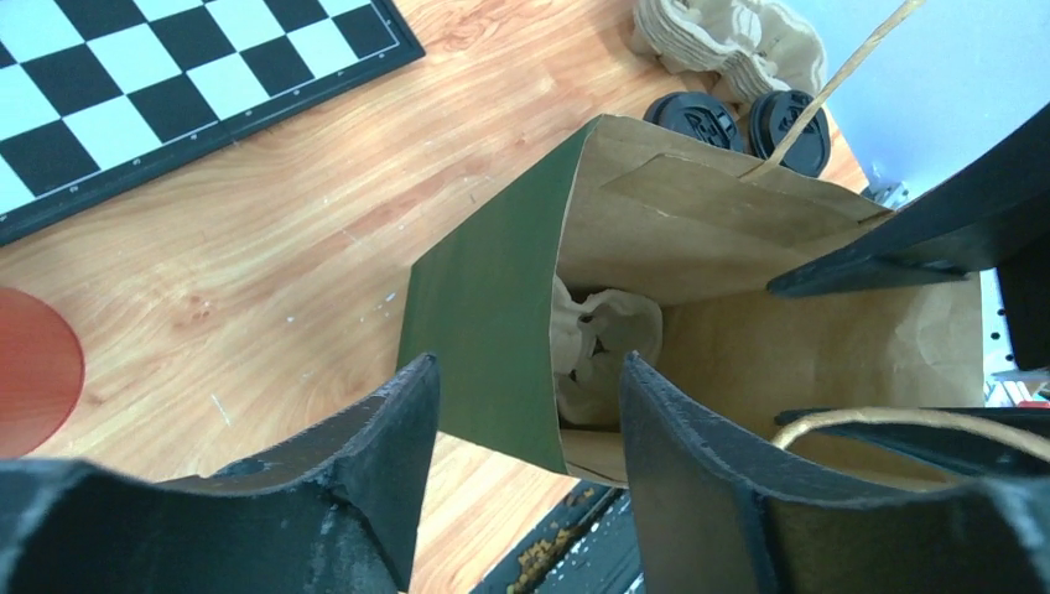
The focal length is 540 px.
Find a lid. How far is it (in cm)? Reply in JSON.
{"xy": [690, 114], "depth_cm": 41.6}
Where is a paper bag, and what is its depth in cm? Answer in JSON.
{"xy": [632, 215], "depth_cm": 25.0}
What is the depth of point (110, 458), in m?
0.314
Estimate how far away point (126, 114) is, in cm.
32.4
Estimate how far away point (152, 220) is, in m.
0.340
